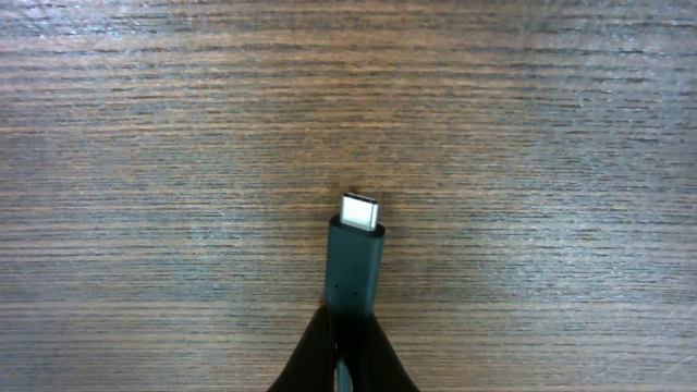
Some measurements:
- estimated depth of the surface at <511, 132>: 7 centimeters.
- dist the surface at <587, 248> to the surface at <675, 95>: 4 centimeters.
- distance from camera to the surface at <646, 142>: 7 centimeters.
